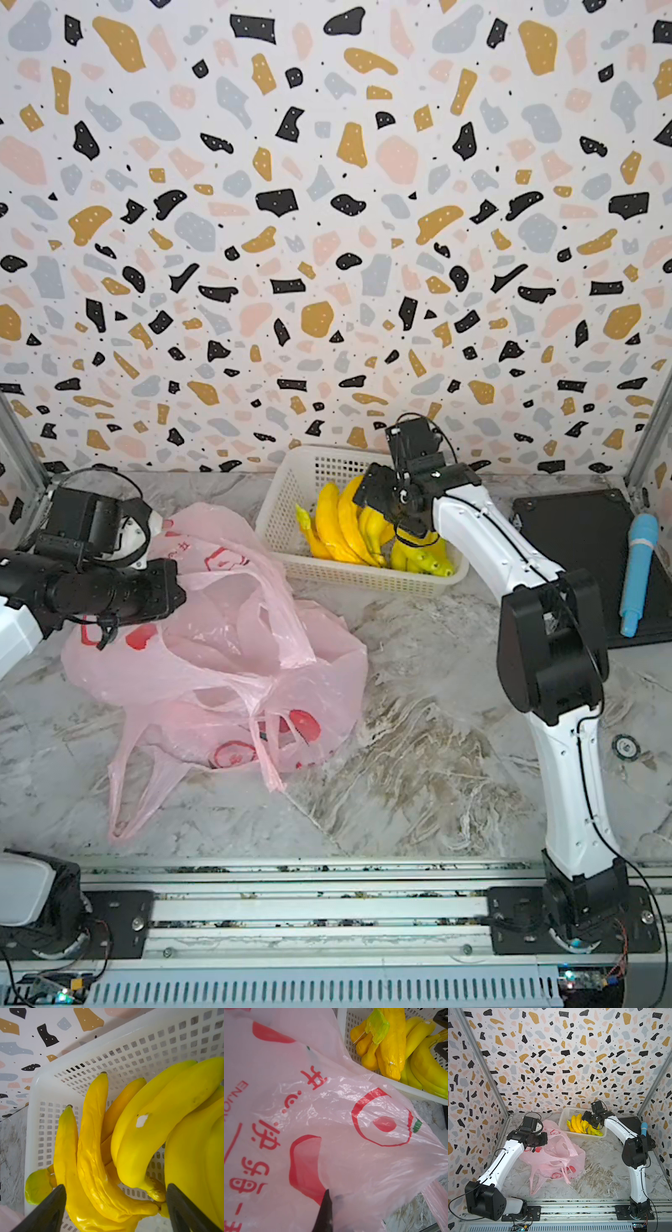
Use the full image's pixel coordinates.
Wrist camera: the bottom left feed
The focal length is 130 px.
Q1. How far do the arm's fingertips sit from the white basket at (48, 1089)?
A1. The fingertips are 21.6 centimetres from the white basket at (48, 1089).

